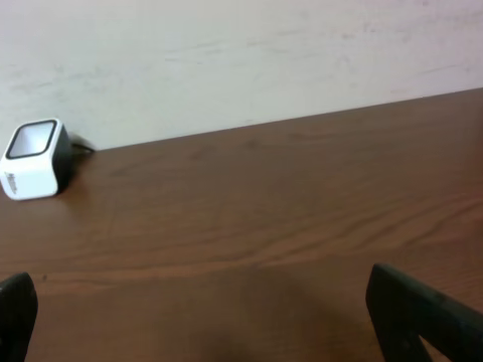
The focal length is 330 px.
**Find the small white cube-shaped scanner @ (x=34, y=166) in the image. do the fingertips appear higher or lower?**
lower

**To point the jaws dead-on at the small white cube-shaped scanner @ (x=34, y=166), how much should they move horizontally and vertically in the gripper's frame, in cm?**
23.5 to the left, 10.8 down

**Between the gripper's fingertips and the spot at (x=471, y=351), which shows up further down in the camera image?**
the spot at (x=471, y=351)

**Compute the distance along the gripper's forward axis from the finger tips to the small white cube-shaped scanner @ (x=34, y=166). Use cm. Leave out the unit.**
36.5

